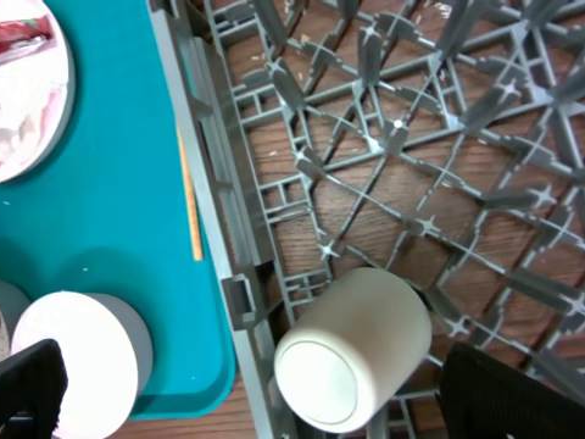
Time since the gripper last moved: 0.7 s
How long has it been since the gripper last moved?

It has been 0.7 s since the gripper last moved.

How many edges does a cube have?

A cube has 12 edges.

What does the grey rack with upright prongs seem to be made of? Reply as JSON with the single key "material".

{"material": "plastic"}

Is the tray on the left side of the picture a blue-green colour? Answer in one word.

Yes

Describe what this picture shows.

A white cup-like object lies on its side in a grey pronged rack, next to a teal tray holding a white plate, other white round objects and a thin wooden stick, with dark gripper tips at the bottom edges.

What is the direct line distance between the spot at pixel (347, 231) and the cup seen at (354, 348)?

0.123 m

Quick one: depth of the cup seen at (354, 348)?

0.191 m

